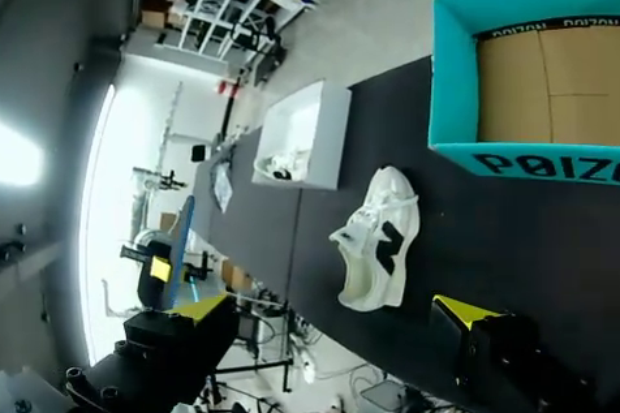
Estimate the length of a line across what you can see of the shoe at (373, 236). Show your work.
Actual size: about 27.7 cm
Edge pixels: (356, 308), (390, 166)
Apparent size = sqrt((390 - 356)^2 + (308 - 166)^2) = 146 px
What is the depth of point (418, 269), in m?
0.500
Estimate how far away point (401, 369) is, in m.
0.481
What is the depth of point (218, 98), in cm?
449.9
